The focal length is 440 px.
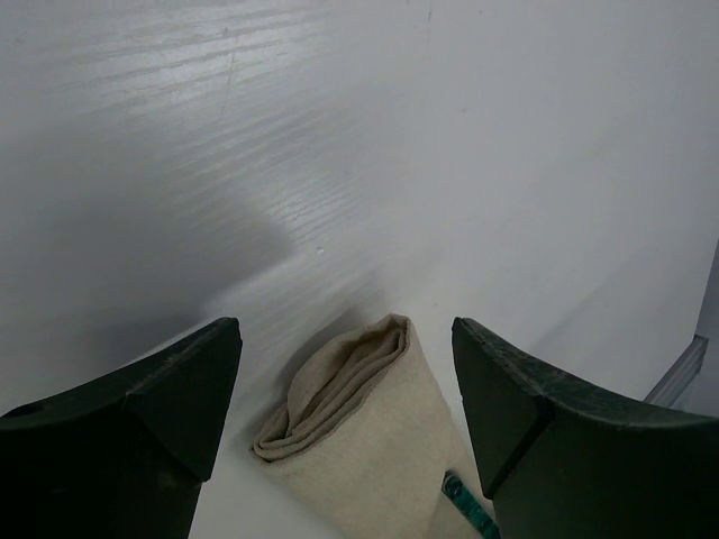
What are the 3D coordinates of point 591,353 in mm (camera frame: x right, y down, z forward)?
(211, 71, 402)

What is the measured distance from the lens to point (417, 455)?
0.222 metres

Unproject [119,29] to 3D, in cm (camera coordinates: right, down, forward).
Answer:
(-6.2, -6.3, 11.1)

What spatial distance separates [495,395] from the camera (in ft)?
0.331

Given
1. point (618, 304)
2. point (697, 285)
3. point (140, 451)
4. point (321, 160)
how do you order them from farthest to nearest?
point (697, 285) → point (618, 304) → point (321, 160) → point (140, 451)

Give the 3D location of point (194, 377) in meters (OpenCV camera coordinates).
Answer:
(-0.041, 0.025, 0.108)

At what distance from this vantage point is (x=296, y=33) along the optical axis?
0.458ft

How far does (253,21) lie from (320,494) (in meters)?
0.182

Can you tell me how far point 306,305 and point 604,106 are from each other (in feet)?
0.765

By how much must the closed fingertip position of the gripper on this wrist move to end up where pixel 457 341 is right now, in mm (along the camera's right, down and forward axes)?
(36, 5, -8)

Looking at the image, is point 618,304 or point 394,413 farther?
point 618,304

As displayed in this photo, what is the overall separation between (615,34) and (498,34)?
111mm

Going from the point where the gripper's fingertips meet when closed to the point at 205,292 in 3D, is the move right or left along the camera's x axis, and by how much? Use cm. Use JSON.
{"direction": "left", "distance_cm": 4.9}

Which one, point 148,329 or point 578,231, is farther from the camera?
point 578,231

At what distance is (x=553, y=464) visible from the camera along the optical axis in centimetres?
7.1

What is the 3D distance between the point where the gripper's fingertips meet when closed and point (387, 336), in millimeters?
45

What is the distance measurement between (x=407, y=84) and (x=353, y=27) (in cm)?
3.3

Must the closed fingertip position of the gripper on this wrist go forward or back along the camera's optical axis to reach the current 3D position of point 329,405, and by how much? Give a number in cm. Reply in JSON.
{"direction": "forward", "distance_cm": 2.7}

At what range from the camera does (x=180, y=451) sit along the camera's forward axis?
3.91 inches

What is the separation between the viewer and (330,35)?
0.483 feet

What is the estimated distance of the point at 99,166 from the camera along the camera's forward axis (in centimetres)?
11.9

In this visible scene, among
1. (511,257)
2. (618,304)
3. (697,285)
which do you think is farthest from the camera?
(697,285)

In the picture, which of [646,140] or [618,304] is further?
[618,304]

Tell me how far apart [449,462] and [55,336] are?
0.680 ft

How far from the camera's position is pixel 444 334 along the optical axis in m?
0.248

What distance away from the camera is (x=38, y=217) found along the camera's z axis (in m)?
0.114

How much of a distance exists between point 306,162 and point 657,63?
28.4 centimetres
